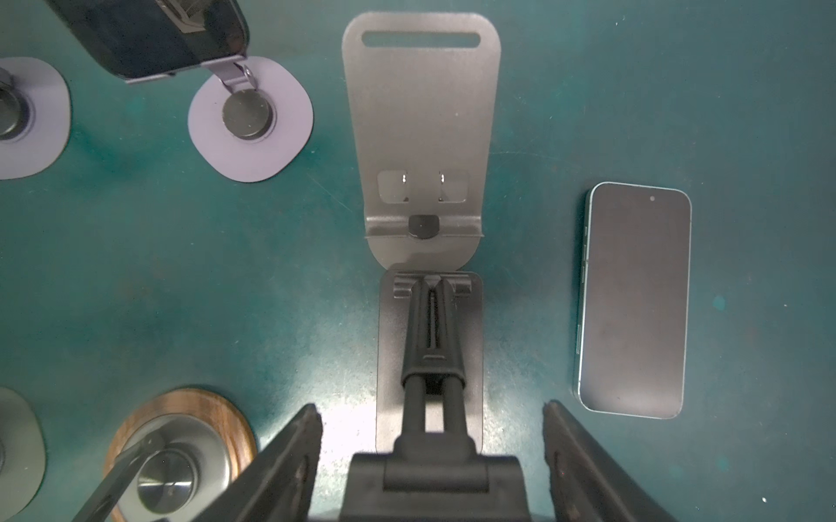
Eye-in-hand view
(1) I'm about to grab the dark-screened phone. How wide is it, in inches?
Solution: ~3.0 inches
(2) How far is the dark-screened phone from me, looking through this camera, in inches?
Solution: ~8.1 inches
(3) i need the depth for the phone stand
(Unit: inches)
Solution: ~5.0 inches
